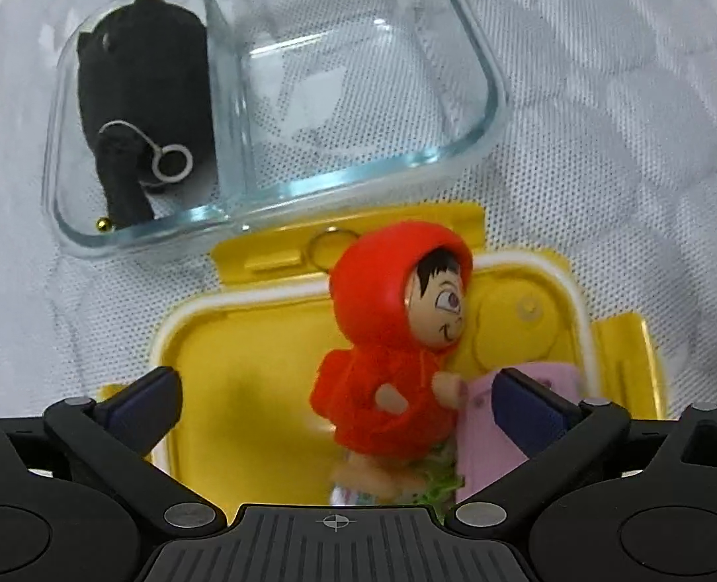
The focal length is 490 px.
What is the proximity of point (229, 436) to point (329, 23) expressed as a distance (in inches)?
8.26

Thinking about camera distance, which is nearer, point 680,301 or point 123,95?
point 123,95

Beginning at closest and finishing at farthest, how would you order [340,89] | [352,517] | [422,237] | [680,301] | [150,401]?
[352,517] < [150,401] < [422,237] < [680,301] < [340,89]

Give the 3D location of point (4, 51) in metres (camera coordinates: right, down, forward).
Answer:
(-0.257, -0.170, 0.260)

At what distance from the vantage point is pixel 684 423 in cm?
8.1

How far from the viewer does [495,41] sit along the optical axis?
0.226 m

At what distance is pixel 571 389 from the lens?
143 mm

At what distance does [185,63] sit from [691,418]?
0.207 metres

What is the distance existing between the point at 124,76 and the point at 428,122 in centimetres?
13.6

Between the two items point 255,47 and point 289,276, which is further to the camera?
point 255,47

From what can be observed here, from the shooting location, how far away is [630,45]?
22.0cm

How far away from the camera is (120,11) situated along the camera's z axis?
174mm

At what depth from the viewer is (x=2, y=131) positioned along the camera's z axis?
0.242 meters

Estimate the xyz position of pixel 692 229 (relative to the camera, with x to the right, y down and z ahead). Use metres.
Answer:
(0.159, -0.026, 0.196)

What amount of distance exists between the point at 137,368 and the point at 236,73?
0.493 feet

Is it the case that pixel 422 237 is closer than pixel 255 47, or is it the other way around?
pixel 422 237

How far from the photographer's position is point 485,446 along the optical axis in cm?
15.3

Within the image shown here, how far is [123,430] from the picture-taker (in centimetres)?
10.1

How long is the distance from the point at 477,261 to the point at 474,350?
35 mm

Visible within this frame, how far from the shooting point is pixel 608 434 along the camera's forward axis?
8.5 cm

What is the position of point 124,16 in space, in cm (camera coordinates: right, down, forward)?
(-9.9, -11.6, 17.0)

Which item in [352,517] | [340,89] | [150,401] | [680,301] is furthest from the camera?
[340,89]

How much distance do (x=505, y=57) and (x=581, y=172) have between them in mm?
71
